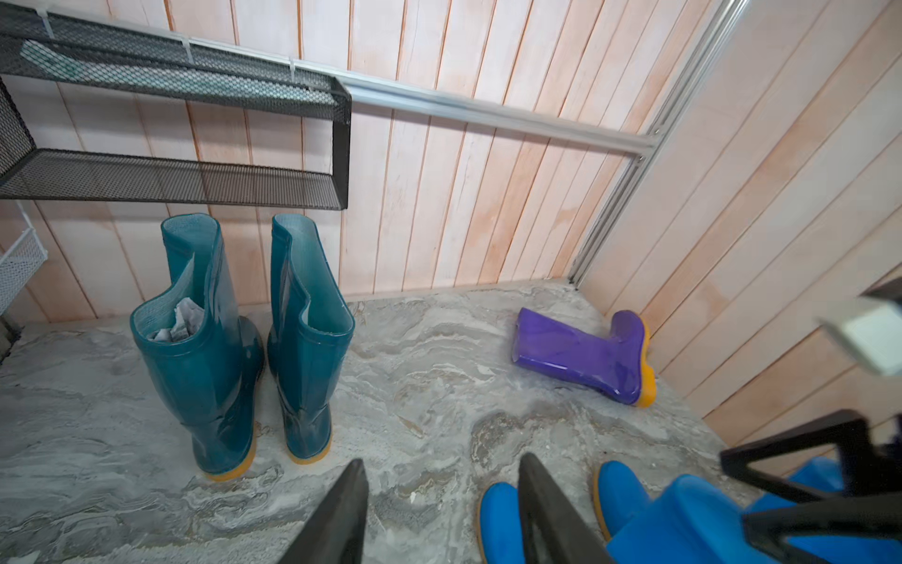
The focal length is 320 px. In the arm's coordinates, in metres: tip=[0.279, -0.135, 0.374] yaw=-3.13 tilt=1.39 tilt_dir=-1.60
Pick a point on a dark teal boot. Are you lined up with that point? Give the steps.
Dark teal boot: pixel (311, 332)
Going straight down, the gripper lands: below the picture
Offset right in the picture ≈ -0.082 m
Offset up in the picture ≈ 0.130 m
Picture right, in the arm's axes = (cos(yaw), sin(yaw)) = (cos(-3.13), sin(-3.13)) = (-1.000, -0.012)
Picture up, in the arm's axes = (-sin(yaw), cos(yaw)) = (0.012, -1.000)
Move = offset right × picture right + offset up × picture up = -0.082 × (-1.000, -0.012) + 0.130 × (0.012, -1.000) = (0.084, -0.129) m
Goal = tip + move = (0.279, -0.135) + (0.084, -0.129) = (0.363, -0.264) m
Distance to move = √(0.084² + (-0.129)²) = 0.154 m
Lined up (within 0.02 m)? 0.154 ≥ 0.02, so no
